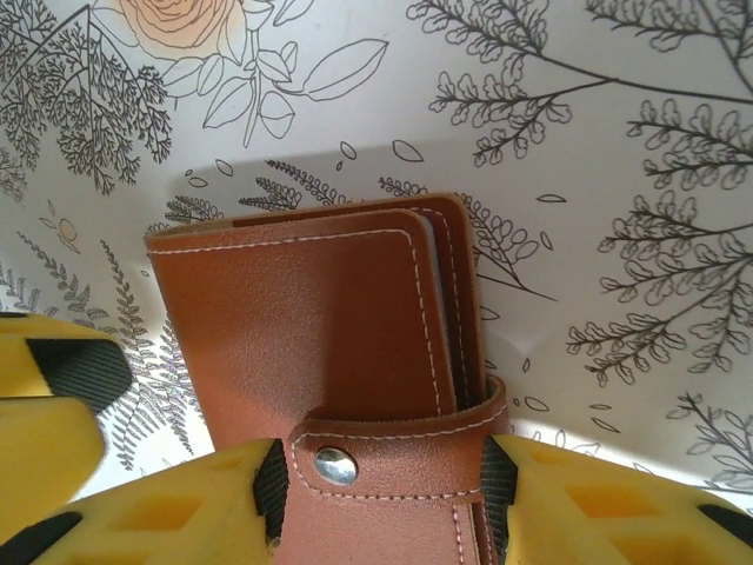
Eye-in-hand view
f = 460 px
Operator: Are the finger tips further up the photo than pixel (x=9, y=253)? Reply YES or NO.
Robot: NO.
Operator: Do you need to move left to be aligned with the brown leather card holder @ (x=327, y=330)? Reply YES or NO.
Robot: YES.
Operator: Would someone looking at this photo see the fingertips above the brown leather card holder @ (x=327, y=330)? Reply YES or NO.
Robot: NO.
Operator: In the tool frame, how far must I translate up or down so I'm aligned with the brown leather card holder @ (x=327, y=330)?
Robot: 2.5 cm up.
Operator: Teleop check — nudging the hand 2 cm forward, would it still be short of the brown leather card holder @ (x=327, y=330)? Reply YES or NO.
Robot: NO.
